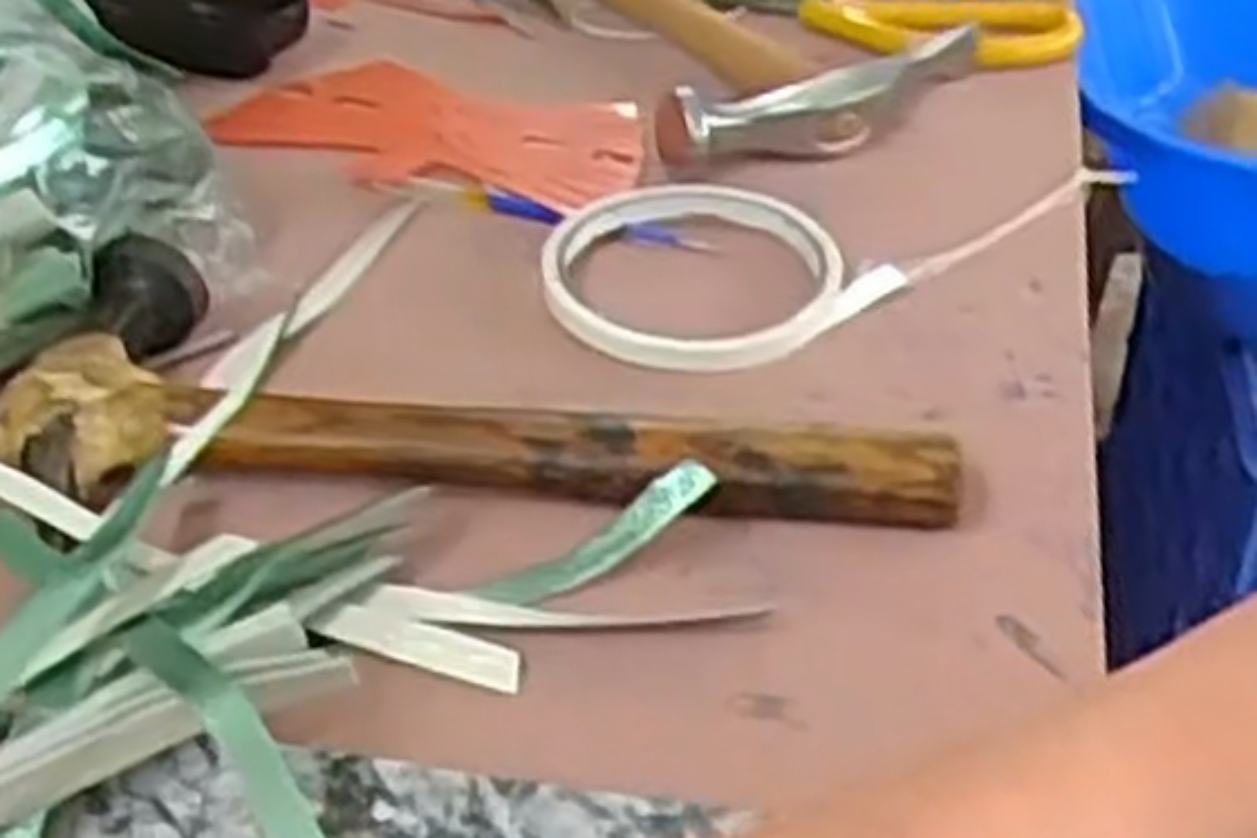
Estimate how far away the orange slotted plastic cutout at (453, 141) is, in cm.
62.0
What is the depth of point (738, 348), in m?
0.513
